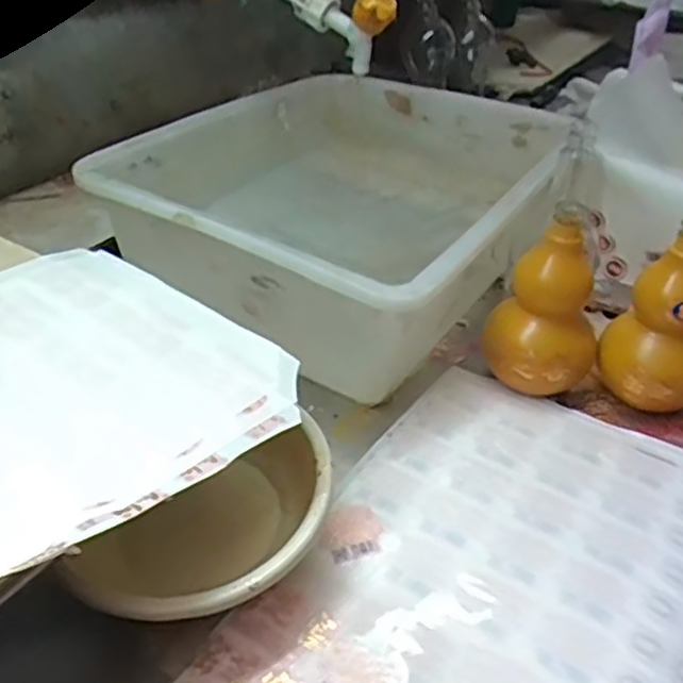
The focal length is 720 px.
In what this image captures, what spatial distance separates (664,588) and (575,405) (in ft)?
0.678

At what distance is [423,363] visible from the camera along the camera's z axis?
2.328 ft

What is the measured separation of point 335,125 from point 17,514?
2.272ft

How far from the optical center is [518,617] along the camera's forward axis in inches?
19.01

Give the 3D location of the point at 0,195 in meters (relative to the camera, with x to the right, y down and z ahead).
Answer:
(-0.436, -0.187, 0.925)

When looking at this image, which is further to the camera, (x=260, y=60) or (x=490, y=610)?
(x=260, y=60)

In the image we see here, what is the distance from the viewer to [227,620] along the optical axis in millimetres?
479

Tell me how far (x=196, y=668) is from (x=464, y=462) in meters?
0.257

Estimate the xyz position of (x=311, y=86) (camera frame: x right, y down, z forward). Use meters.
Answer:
(-0.040, -0.335, 0.951)

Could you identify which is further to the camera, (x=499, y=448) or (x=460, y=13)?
(x=460, y=13)

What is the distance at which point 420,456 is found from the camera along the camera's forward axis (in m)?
0.594

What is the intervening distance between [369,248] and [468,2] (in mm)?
585

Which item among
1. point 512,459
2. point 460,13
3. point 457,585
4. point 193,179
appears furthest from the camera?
point 460,13

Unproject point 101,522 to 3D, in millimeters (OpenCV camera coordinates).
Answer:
(-121, 92, 366)

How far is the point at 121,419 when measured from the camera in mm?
433

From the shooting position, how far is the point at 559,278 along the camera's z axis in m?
0.617

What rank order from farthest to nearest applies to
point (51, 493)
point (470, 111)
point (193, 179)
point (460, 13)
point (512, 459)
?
point (460, 13) > point (470, 111) > point (193, 179) > point (512, 459) > point (51, 493)

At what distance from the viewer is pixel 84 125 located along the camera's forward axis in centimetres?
98.2

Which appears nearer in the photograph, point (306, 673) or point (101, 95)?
point (306, 673)

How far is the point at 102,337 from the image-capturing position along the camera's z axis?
1.608 feet

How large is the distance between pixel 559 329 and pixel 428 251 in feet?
0.523

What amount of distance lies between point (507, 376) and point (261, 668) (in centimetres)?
34.1

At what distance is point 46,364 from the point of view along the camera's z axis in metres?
0.464
